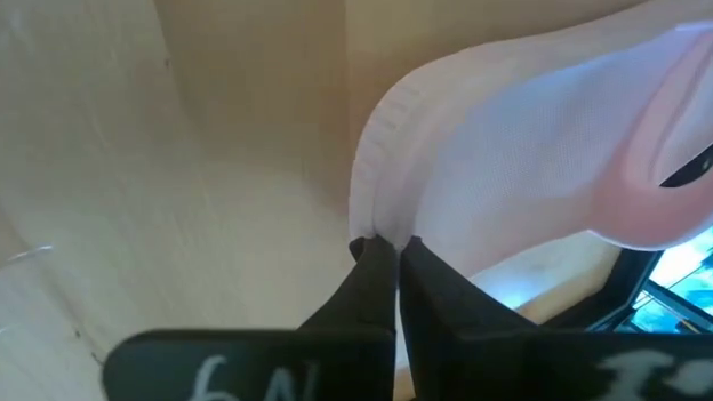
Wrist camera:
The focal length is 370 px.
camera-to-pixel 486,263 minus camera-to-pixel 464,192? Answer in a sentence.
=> Measured from the camera, pixel 486,263 sits behind pixel 464,192 by 2.9 cm.
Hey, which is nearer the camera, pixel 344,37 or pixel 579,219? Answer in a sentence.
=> Of pixel 344,37 and pixel 579,219, the shallower in depth is pixel 344,37.
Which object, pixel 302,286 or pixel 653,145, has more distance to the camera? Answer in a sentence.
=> From the camera's viewpoint, the farther of pixel 302,286 and pixel 653,145 is pixel 653,145.
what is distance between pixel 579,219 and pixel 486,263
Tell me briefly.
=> Straight-line distance, pixel 579,219 to pixel 486,263: 6.2 cm.
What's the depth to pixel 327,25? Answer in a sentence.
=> Measured from the camera, pixel 327,25 is 10.3 cm away.
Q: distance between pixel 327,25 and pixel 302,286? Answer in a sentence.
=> Taking depth into account, pixel 327,25 and pixel 302,286 are 10.0 cm apart.
